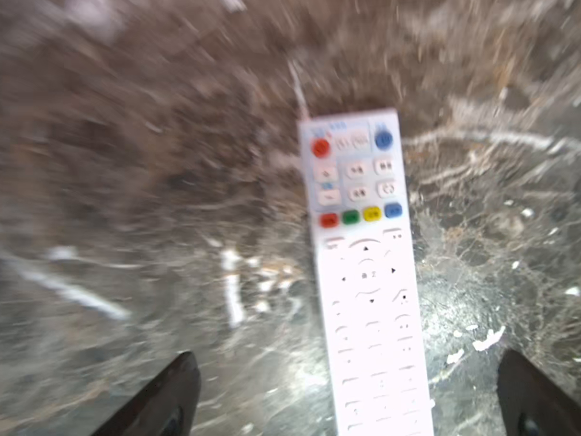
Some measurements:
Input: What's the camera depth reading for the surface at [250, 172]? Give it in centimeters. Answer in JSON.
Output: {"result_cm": 17.1}
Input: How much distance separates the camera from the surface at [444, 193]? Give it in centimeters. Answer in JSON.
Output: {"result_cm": 16.7}
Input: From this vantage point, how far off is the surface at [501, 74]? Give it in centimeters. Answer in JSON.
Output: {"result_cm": 15.5}
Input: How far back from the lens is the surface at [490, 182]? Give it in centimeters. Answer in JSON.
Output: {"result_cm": 16.4}
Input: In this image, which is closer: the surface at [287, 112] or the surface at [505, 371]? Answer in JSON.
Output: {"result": "surface at [505, 371]"}
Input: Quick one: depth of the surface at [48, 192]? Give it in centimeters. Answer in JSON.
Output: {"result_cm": 17.7}
